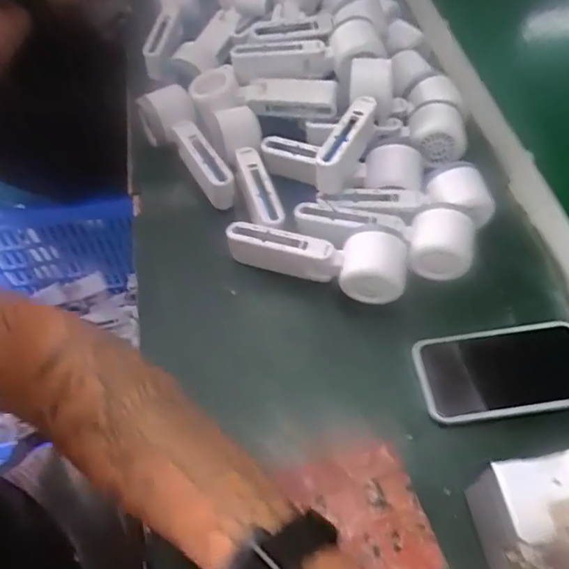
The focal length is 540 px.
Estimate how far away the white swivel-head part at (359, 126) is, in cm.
54.6
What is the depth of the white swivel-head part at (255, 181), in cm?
54.9
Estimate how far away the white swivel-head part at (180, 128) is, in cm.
57.7
